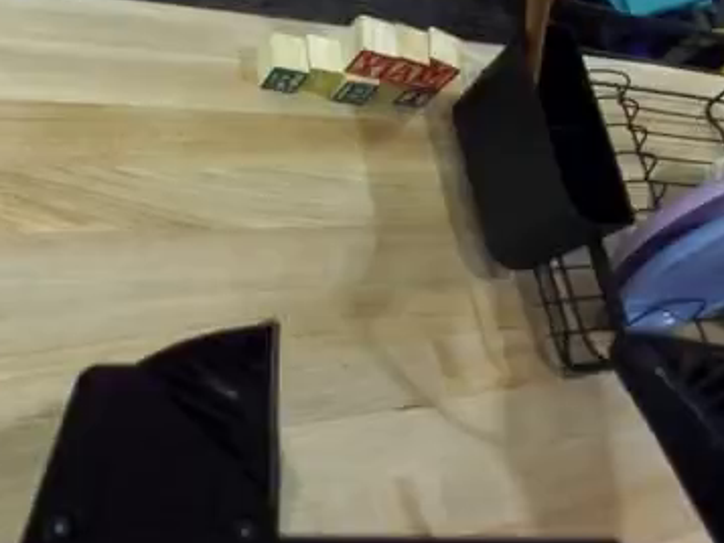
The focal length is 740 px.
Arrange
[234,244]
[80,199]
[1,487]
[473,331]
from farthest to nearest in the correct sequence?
[473,331] > [234,244] > [80,199] > [1,487]

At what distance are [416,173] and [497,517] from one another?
0.27m

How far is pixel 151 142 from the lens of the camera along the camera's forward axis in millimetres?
488

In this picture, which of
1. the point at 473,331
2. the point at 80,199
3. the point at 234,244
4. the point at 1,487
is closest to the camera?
the point at 1,487

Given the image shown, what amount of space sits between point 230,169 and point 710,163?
550mm

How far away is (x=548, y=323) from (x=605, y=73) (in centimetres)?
30.5

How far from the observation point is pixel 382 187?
1.909 feet

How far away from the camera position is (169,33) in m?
0.53

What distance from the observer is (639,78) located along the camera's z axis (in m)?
0.82

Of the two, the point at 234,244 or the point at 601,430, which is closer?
the point at 234,244

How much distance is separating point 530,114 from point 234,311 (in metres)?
0.24

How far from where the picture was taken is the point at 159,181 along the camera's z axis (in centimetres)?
48.2

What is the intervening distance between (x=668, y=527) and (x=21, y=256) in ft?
1.74

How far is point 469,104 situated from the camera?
579 mm

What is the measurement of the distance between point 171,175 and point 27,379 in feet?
0.55

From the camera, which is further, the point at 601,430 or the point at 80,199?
the point at 601,430

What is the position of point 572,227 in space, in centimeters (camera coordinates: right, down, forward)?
(13.7, -2.8, 50.1)

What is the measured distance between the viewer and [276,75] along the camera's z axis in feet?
1.77

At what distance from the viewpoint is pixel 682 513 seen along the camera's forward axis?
628 mm

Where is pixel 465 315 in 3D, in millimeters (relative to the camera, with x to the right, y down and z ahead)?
(78, 34, 581)

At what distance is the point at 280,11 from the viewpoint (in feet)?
5.85

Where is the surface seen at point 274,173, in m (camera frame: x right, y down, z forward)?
(-0.064, -0.071, 0.533)
